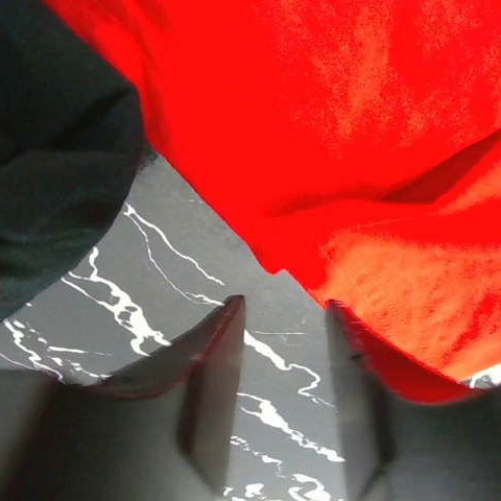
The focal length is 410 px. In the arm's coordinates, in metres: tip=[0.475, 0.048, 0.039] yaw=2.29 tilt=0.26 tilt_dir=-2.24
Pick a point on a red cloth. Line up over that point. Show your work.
Red cloth: pixel (415, 156)
Going straight down, the gripper lands at: (289, 268)
Error right in the picture ≈ 0.041 m
Error up in the picture ≈ 0.053 m
Picture right, in the arm's axes = (cos(yaw), sin(yaw)) = (cos(2.29), sin(2.29)) = (-0.659, 0.752)
Picture up, in the arm's axes = (-sin(yaw), cos(yaw)) = (-0.752, -0.659)
Move = error right · picture right + error up · picture up = 0.041 · (-0.659, 0.752) + 0.053 · (-0.752, -0.659) = (-0.067, -0.004) m
Goal = tip + move = (0.475, 0.048) + (-0.067, -0.004) = (0.408, 0.044) m
Length of the move = √((-0.067)² + (-0.004)²) = 0.067 m
Lined up before moving (within 0.02 m)? 0.067 ≥ 0.02, so no
